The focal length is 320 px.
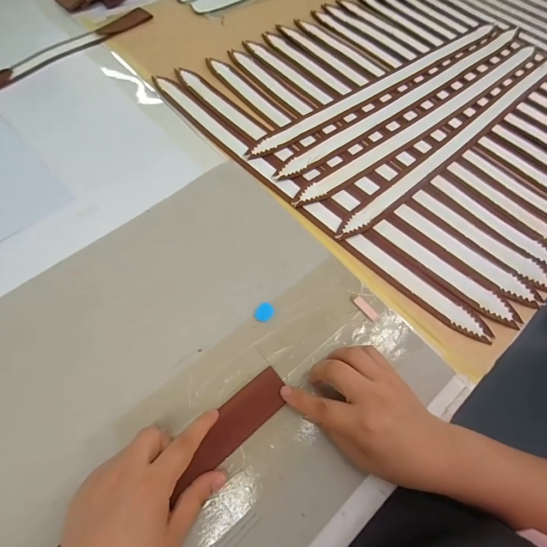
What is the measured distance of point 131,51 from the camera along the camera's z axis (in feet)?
1.727

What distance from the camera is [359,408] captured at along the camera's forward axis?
0.255 meters

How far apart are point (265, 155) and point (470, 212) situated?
0.276m

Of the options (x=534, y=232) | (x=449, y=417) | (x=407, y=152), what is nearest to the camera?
(x=449, y=417)

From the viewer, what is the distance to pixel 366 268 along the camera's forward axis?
366 mm

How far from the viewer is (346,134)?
1.478 feet

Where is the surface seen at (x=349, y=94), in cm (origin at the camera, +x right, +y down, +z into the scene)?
(11.7, -27.6, 49.4)

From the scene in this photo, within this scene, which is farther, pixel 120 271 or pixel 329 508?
pixel 120 271

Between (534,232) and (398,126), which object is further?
(398,126)

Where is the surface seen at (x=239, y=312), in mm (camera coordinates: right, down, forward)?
(-36, 41, 340)

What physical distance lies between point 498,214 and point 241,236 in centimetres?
32.6

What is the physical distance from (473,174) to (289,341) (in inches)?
13.42

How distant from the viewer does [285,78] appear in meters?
0.509

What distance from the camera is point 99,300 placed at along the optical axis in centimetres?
32.8

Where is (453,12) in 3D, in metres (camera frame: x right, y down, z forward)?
(0.353, -0.512, 0.628)

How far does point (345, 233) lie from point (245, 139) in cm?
19.8

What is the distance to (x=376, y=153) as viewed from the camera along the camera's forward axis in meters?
0.442

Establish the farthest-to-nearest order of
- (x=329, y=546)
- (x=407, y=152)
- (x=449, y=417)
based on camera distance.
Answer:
(x=407, y=152) → (x=449, y=417) → (x=329, y=546)

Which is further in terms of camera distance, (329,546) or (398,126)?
(398,126)

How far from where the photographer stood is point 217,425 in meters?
0.290

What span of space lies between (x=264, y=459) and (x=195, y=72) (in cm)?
53.9

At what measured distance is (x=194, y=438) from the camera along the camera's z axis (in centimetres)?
25.9

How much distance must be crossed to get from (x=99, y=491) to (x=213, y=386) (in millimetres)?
115
